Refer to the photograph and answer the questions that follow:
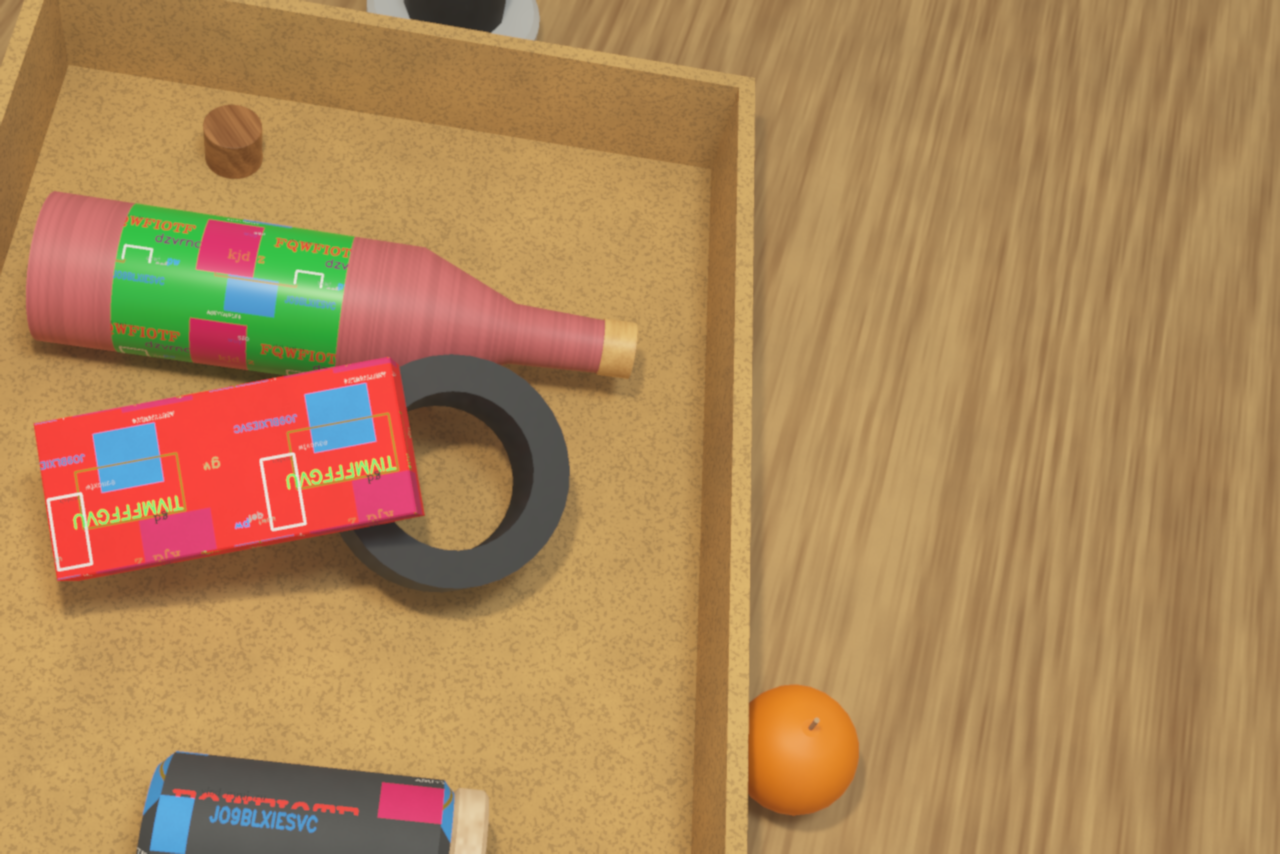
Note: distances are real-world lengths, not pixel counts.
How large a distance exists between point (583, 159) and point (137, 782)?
17.53 inches

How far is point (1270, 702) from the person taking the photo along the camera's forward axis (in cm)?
85.9

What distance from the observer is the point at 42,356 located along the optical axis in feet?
2.711

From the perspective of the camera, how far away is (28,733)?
72.5 cm

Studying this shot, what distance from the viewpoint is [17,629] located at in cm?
74.9

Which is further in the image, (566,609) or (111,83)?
(111,83)

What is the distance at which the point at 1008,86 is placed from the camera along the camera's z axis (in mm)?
1070

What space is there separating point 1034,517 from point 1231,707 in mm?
143

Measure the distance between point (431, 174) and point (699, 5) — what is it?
0.784 ft

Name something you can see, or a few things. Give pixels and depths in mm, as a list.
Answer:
- cylinder [233, 141]: 887 mm
- bottle [280, 296]: 789 mm

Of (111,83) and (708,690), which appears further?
(111,83)

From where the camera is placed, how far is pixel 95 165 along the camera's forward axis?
2.936ft

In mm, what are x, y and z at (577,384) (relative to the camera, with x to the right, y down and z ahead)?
(-34, -23, 879)

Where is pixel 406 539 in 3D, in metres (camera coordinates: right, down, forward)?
(-0.109, 0.053, 0.749)

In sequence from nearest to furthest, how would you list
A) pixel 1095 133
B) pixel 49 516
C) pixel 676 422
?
pixel 49 516, pixel 676 422, pixel 1095 133

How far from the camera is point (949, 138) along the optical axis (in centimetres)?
103.5

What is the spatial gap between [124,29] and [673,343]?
0.356 m

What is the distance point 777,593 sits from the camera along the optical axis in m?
0.838
